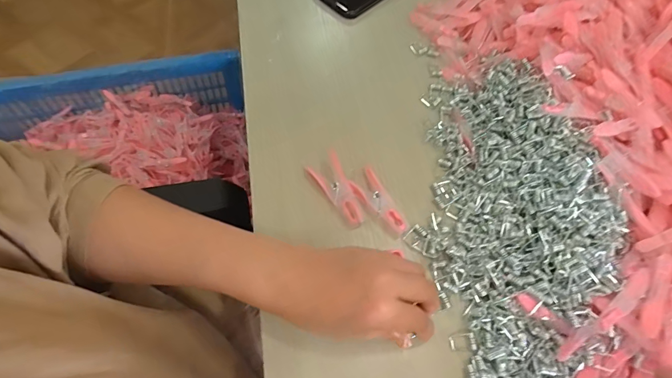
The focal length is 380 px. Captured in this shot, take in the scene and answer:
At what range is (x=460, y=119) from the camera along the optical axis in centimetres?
43.3

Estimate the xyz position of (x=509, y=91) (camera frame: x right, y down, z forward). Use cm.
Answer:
(19.8, -11.1, 43.1)

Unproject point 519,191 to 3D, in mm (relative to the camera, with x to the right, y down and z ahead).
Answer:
(183, 3, 376)

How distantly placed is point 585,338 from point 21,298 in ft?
1.311

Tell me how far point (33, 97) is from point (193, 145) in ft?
1.184

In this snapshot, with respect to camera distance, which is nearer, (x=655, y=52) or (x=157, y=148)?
(x=655, y=52)

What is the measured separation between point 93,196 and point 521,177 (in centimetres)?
38.7

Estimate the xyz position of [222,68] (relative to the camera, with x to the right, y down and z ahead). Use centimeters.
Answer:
(-27.2, -28.8, 90.2)

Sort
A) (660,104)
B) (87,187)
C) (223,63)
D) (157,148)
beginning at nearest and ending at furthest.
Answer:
(87,187), (660,104), (157,148), (223,63)

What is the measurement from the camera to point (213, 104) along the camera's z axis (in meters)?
0.998

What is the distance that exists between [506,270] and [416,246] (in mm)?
83

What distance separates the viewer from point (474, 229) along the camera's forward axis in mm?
371

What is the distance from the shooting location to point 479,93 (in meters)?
0.445

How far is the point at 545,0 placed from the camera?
1.546 feet

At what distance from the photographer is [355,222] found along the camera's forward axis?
0.361m

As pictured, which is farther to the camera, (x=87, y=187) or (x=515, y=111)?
(x=515, y=111)

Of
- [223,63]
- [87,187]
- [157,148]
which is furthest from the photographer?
[223,63]

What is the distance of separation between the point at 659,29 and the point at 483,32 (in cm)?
18.8

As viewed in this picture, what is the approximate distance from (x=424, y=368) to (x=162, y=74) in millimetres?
826

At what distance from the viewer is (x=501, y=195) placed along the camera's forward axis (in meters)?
0.377

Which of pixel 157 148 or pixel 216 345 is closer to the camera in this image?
pixel 216 345

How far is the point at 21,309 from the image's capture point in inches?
7.83

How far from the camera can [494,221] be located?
370 mm
